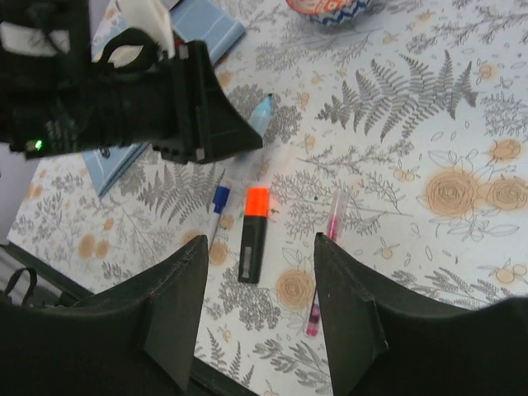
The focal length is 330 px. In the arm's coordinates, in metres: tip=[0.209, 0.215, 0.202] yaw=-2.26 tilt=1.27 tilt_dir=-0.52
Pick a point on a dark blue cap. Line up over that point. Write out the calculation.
Dark blue cap: at (220, 197)
Spot straight below the gripper: (359, 282)
Gap right in the image ≈ -0.150 m
Gap up in the image ≈ 0.107 m
Image right, in the arm's axes = (cos(yaw), sin(yaw)) = (cos(-2.26), sin(-2.26)) = (-0.636, -0.772)
Image up, in the arm's axes = (-sin(yaw), cos(yaw)) = (0.772, -0.636)
Move = gap right · image right + gap up · image up = -0.150 · (-0.636, -0.772) + 0.107 · (0.772, -0.636) = (0.178, 0.048) m
New position = tip + move = (0.209, 0.215) + (0.178, 0.048) = (0.387, 0.263) m
Length of the move = √(0.178² + 0.048²) = 0.184 m
Lined up before the move (within 0.02 m)? 0.184 ≥ 0.02, so no
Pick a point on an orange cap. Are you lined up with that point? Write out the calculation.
Orange cap: at (257, 201)
Spot straight below the gripper: (359, 282)
Gap right in the image ≈ -0.097 m
Gap up in the image ≈ 0.091 m
Image right, in the arm's axes = (cos(yaw), sin(yaw)) = (cos(-2.26), sin(-2.26)) = (-0.636, -0.772)
Image up, in the arm's axes = (-sin(yaw), cos(yaw)) = (0.772, -0.636)
Move = gap right · image right + gap up · image up = -0.097 · (-0.636, -0.772) + 0.091 · (0.772, -0.636) = (0.132, 0.017) m
New position = tip + move = (0.209, 0.215) + (0.132, 0.017) = (0.341, 0.232) m
Length of the move = √(0.132² + 0.017²) = 0.133 m
Lined up (within 0.02 m)? 0.133 ≥ 0.02, so no
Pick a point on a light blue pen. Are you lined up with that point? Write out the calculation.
Light blue pen: at (239, 167)
Spot straight below the gripper: (359, 282)
Gap right in the image ≈ -0.131 m
Gap up in the image ≈ 0.147 m
Image right, in the arm's axes = (cos(yaw), sin(yaw)) = (cos(-2.26), sin(-2.26)) = (-0.636, -0.772)
Image up, in the arm's axes = (-sin(yaw), cos(yaw)) = (0.772, -0.636)
Move = gap right · image right + gap up · image up = -0.131 · (-0.636, -0.772) + 0.147 · (0.772, -0.636) = (0.197, 0.008) m
New position = tip + move = (0.209, 0.215) + (0.197, 0.008) = (0.406, 0.223) m
Length of the move = √(0.197² + 0.008²) = 0.197 m
Lined up (within 0.02 m)? 0.197 ≥ 0.02, so no
